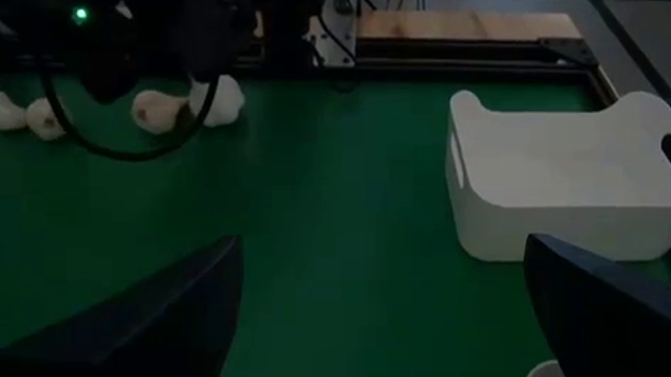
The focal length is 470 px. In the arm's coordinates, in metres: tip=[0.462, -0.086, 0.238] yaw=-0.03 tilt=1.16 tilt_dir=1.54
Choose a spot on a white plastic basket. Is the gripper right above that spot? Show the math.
White plastic basket: at (567, 176)
Spot straight below the gripper: below the image
Offset right in the image ≈ 0.202 m
Offset up in the image ≈ 0.255 m
Image right, in the arm's axes = (cos(yaw), sin(yaw)) = (cos(-0.03), sin(-0.03)) = (1.000, -0.030)
Image up, in the arm's axes = (-sin(yaw), cos(yaw)) = (0.030, 1.000)
Move = offset right × image right + offset up × image up = 0.202 × (1.000, -0.030) + 0.255 × (0.030, 1.000) = (0.210, 0.249) m
New position = tip + move = (0.462, -0.086) + (0.210, 0.249) = (0.672, 0.163) m
Length of the move = √(0.210² + 0.249²) = 0.326 m
Lined up (within 0.02 m)? 0.326 ≥ 0.02, so no
